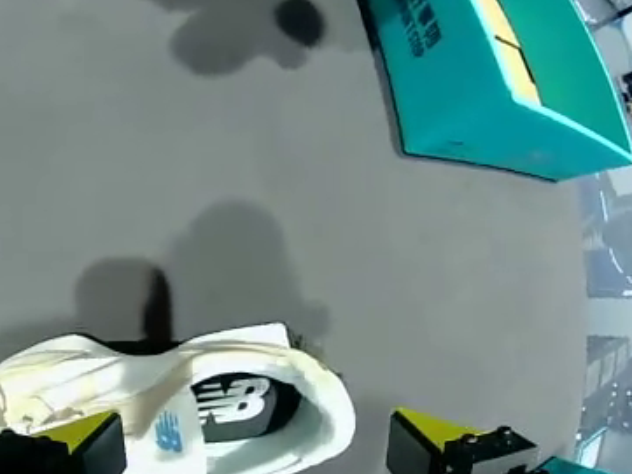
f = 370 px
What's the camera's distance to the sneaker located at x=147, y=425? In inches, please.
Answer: 5.5
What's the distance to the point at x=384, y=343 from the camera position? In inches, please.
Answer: 12.3
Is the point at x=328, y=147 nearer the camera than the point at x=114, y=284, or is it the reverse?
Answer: point at x=114, y=284
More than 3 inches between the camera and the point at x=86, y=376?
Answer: Yes
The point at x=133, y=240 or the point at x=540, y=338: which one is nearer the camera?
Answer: point at x=133, y=240
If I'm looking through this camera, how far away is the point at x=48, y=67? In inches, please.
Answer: 9.3
